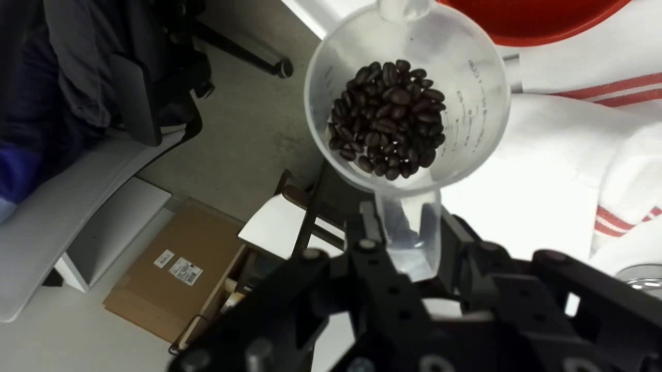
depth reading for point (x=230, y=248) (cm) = 249.7
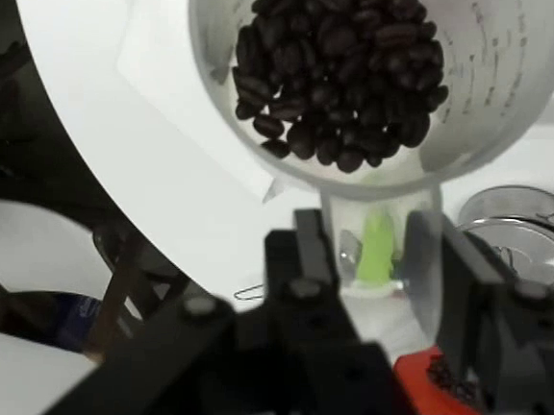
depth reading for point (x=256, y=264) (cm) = 73.4
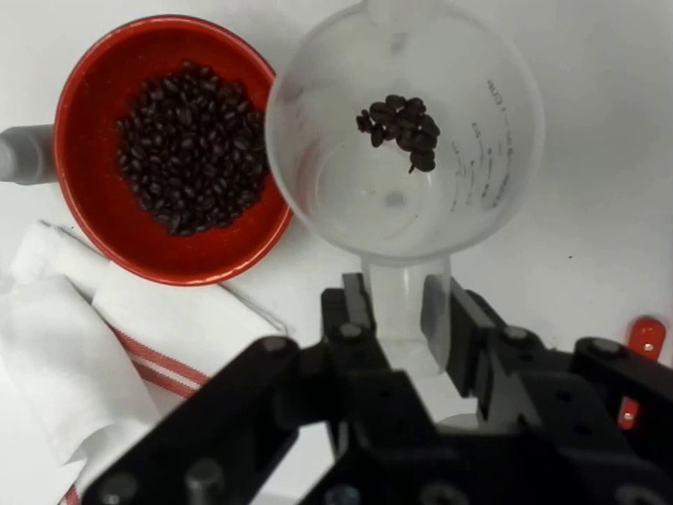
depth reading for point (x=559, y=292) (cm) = 34.8
